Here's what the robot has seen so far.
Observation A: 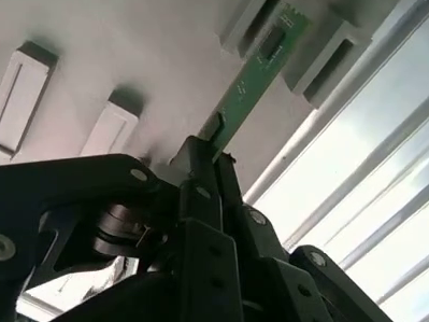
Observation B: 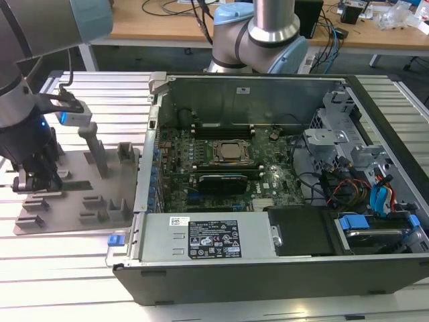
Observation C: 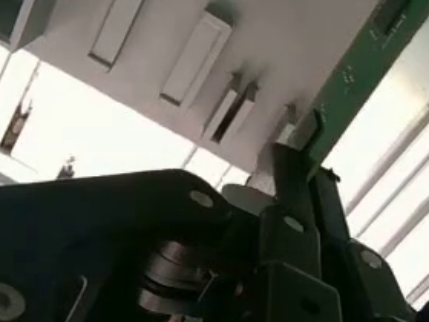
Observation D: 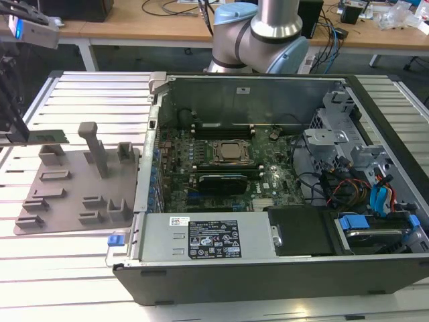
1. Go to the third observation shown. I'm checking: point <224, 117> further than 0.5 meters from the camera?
no
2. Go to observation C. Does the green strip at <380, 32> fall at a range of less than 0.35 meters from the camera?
yes
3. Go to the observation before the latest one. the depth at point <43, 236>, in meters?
0.09
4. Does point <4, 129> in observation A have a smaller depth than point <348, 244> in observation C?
no
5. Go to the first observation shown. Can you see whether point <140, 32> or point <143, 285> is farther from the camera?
point <140, 32>
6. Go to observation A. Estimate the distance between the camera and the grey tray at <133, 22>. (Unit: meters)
0.20
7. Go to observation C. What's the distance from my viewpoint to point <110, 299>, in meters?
0.11
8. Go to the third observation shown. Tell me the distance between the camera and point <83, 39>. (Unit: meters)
0.34
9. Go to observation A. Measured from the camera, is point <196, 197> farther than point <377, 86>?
no
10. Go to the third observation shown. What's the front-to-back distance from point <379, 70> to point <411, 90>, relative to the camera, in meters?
0.18
